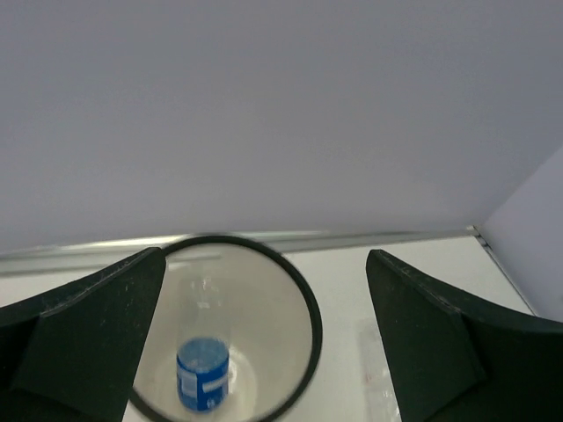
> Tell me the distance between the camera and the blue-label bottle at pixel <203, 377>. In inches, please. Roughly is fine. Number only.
13
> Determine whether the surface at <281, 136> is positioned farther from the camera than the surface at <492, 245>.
no
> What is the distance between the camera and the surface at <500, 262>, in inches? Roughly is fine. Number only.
32
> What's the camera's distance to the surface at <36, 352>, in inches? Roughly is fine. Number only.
3
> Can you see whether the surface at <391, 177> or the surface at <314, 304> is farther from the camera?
surface at <391, 177>
